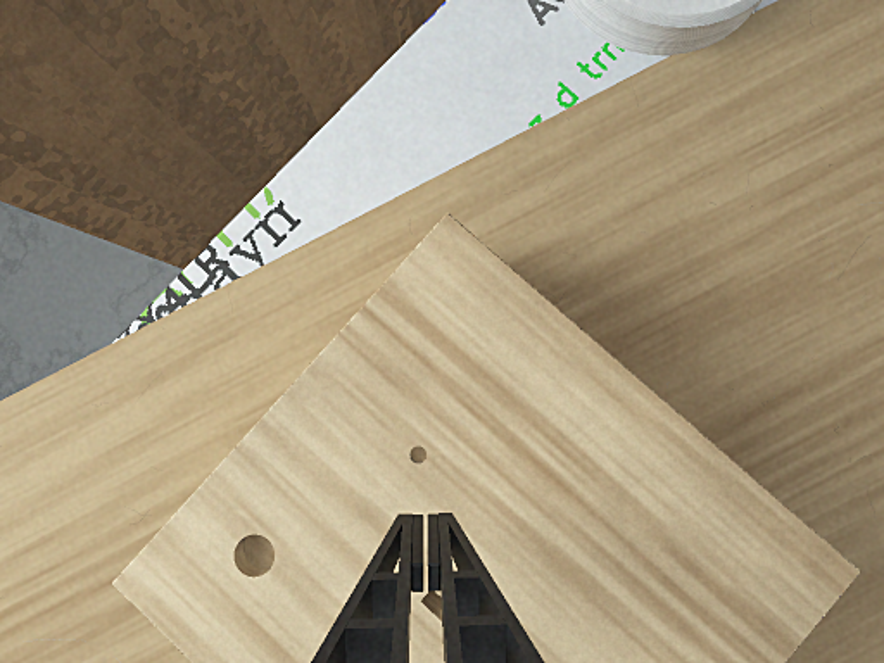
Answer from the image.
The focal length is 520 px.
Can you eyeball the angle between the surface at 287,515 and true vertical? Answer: Approx. 90°.
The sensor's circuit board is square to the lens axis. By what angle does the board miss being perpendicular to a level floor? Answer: Approx. 86°.
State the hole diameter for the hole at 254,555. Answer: Approx. 1 cm.
